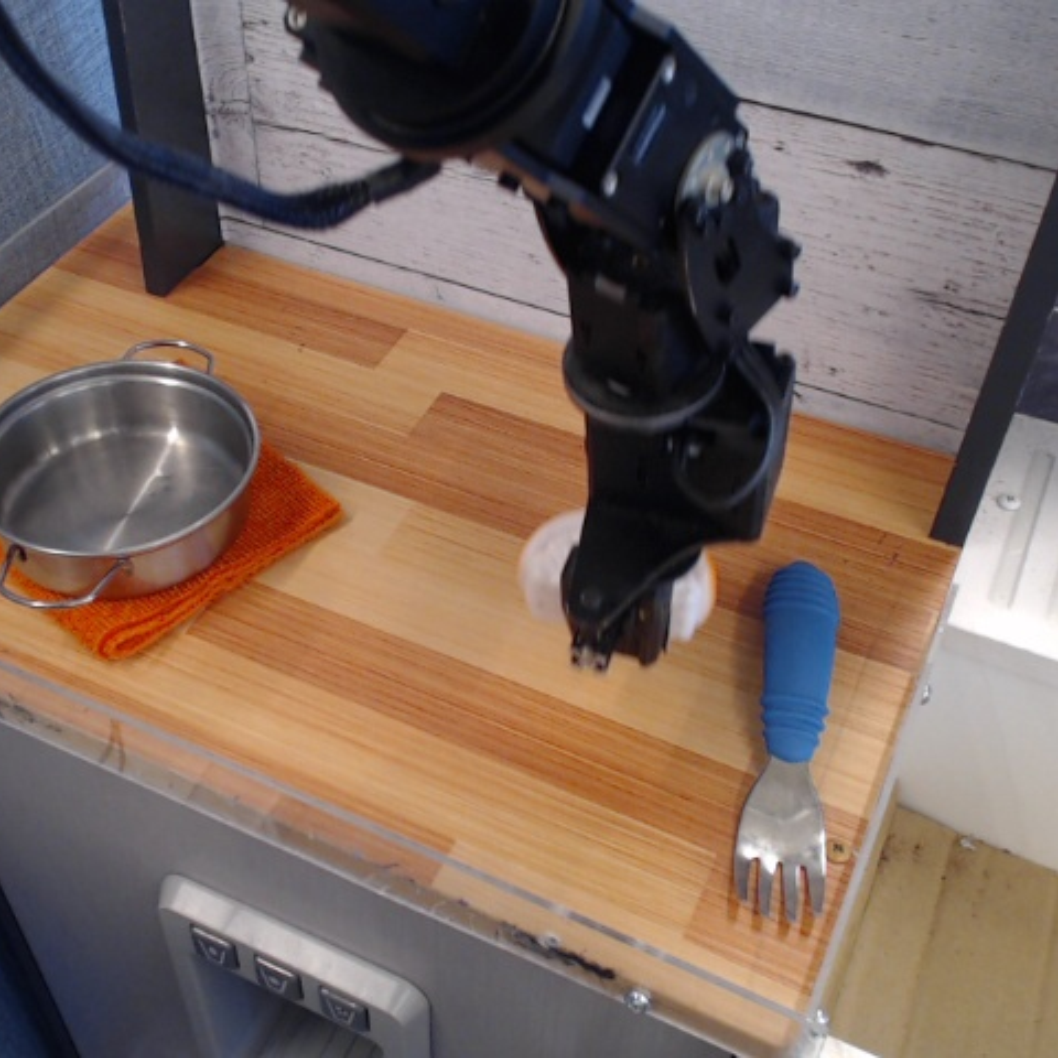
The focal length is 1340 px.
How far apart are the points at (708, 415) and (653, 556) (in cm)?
4.7
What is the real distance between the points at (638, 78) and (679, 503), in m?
0.14
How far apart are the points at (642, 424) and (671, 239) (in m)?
0.06
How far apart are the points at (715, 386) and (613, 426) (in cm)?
2.7
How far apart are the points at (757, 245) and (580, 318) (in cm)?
4.5
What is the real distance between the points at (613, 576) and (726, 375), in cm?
6.0
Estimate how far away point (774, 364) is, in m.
0.33
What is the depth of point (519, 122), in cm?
20.5
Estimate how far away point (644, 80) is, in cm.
24.1
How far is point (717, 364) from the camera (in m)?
0.33
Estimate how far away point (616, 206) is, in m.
0.25
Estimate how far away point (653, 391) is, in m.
0.32
